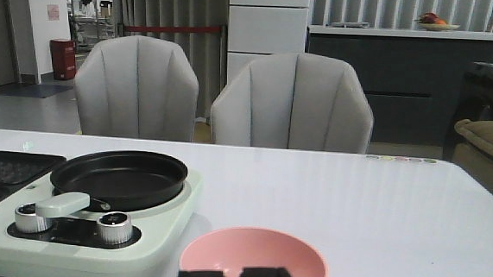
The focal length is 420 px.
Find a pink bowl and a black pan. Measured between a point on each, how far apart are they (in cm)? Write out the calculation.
Pink bowl: at (228, 250), depth ≈ 42.9 cm
Black pan: at (128, 179), depth ≈ 56.4 cm
Gap across the image ≈ 15.0 cm
Depth gap = 56.4 − 42.9 = 13.5 cm
Straight-line distance = √(gap across the image² + depth gap²) = √(15.0² + 13.5²) = 20.2 cm
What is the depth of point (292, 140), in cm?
134.7
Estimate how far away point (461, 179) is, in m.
0.77
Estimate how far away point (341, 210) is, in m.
0.63
